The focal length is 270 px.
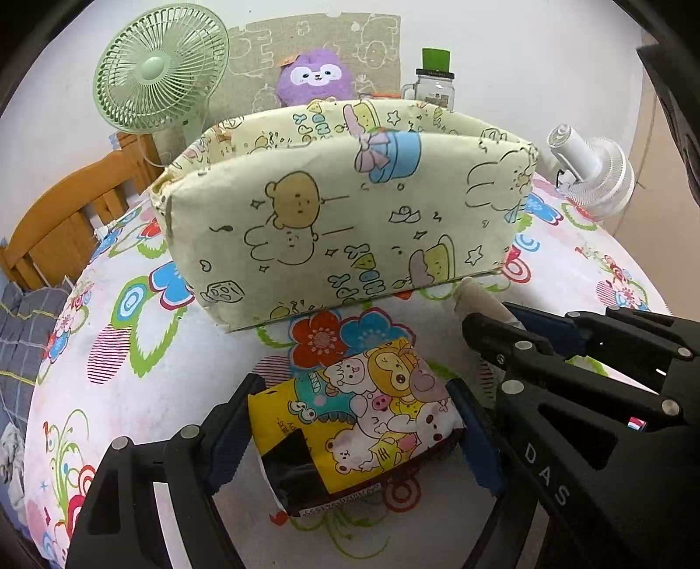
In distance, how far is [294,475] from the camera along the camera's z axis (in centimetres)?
7.6

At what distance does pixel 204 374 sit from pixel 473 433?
0.14m

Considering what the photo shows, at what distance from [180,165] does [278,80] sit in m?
0.43

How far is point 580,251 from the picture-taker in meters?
0.20

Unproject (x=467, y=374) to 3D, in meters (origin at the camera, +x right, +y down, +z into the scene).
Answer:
(0.060, 0.036, 0.129)

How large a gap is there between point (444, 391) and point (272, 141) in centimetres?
22.5

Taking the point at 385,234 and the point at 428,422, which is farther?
the point at 385,234

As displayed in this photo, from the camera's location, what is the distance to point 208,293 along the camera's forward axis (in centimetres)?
11.9

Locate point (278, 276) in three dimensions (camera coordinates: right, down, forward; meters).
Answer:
(-0.035, -0.014, 0.123)

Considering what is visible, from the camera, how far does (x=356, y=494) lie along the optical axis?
0.08 metres

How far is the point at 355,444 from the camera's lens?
0.278 ft

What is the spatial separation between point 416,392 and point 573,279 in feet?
0.61

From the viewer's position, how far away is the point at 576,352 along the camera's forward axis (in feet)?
0.29

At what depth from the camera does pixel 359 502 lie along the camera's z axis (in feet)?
0.31

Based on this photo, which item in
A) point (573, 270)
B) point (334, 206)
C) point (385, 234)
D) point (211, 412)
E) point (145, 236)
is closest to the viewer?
point (211, 412)

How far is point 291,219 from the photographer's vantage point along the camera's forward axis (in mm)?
100

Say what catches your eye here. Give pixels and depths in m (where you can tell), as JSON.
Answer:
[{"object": "pale green fabric box", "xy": [346, 210], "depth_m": 0.105}, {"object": "wooden chair", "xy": [57, 219]}, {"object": "green fan", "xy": [160, 72]}, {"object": "yellow cartoon tissue pack", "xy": [363, 416], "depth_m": 0.092}]

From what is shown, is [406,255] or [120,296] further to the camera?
[120,296]
